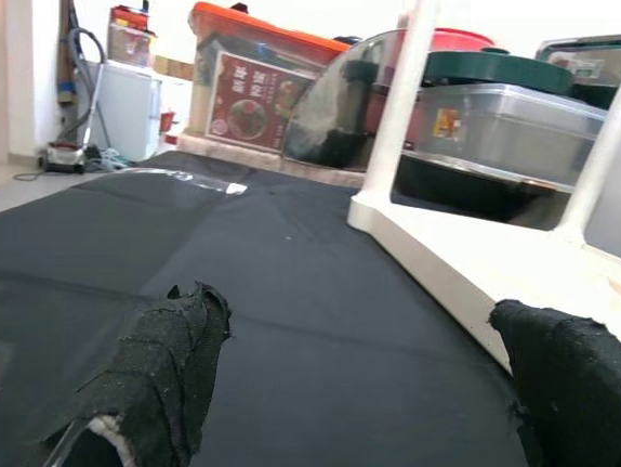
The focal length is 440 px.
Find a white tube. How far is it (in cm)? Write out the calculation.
Pixel: (391, 137)
Opposite edges: (388, 94), (415, 101)
Apparent size = sqrt((415 - 388)**2 + (101 - 94)**2) = 28 px
True size ~ 3.3 cm
Distance = focal length * true size / apparent size = 440 * 3.3 / 28 = 51.9 cm
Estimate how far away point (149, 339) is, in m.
0.07
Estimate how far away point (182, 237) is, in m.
0.39
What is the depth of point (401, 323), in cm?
33.3
